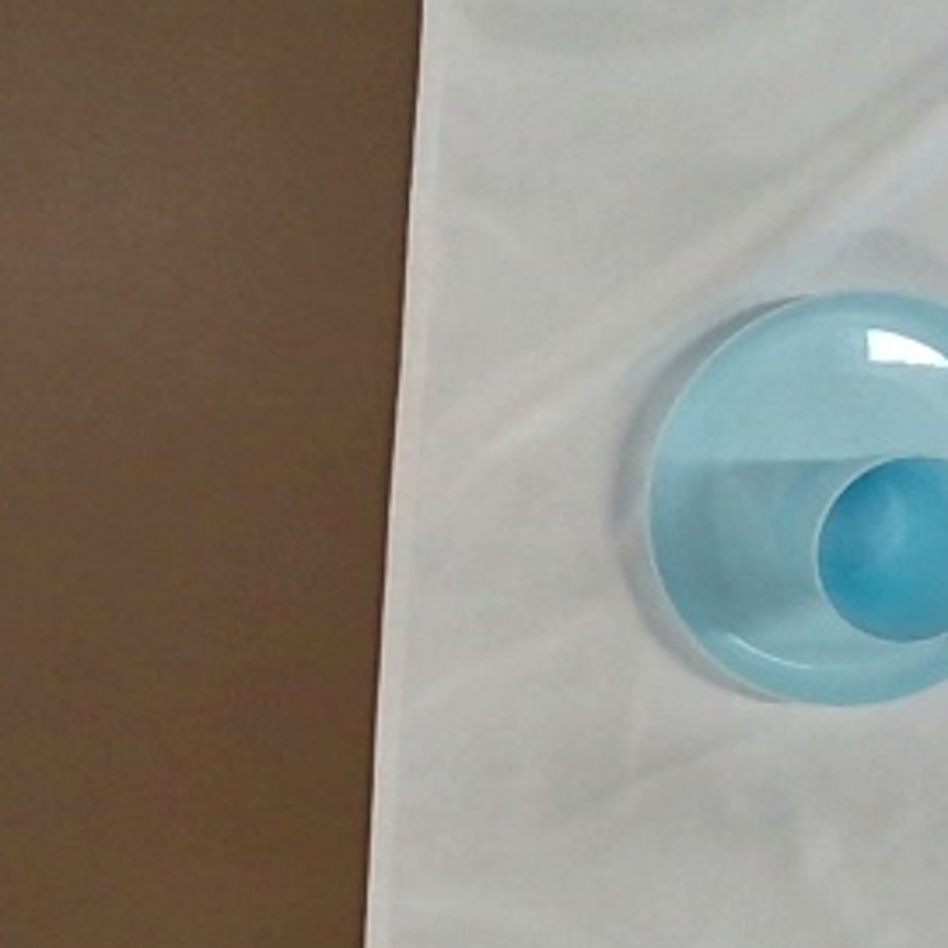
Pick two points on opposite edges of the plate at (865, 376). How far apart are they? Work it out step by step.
Physical size ≈ 18.4 cm
Opposite edges: (853, 295), (853, 704)
Apparent size = 704 - 295 = 409 px
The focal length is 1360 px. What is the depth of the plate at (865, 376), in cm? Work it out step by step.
Depth = focal length × physical size / apparent size = 1360 × 18.4 / 409 = 61.2 cm
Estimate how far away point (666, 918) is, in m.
0.650
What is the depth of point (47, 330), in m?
0.606
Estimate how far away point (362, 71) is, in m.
0.582
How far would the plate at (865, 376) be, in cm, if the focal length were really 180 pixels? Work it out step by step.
Depth = focal length × physical size / apparent size = 180 × 18.4 / 409 = 8.1 cm
